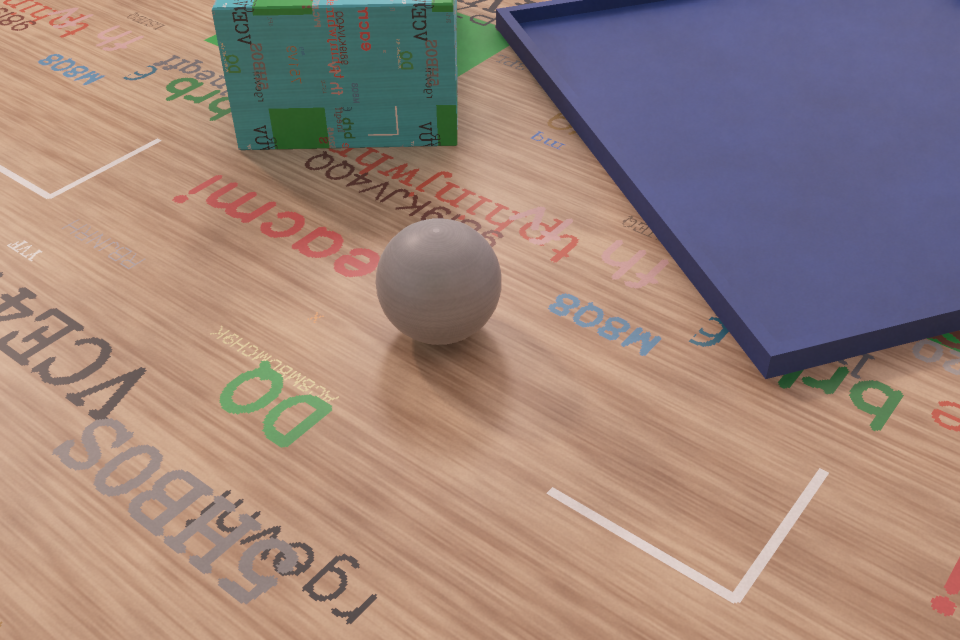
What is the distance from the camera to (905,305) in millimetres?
364

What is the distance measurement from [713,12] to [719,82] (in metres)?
0.078

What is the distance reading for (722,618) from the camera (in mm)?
273

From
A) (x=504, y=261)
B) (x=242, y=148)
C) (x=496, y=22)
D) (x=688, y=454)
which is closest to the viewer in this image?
(x=688, y=454)

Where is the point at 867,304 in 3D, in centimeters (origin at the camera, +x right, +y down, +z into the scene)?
(13.8, -0.6, 36.4)

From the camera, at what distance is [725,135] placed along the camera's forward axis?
0.452 metres

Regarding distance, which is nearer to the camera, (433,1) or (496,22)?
(433,1)

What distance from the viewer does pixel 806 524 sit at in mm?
296

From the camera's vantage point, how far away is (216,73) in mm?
507

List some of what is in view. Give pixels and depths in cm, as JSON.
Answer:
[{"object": "ball", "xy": [438, 281], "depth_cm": 32.6}]

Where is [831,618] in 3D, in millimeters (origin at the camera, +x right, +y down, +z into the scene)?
(94, 80, 272)

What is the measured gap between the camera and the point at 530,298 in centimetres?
37.4

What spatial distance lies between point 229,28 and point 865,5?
0.341 meters

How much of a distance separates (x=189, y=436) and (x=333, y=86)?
0.577 feet

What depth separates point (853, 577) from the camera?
0.925ft

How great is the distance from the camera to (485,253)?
33.6 cm

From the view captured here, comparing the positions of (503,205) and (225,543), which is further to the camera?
(503,205)

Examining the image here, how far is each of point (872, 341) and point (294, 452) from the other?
19.6 cm
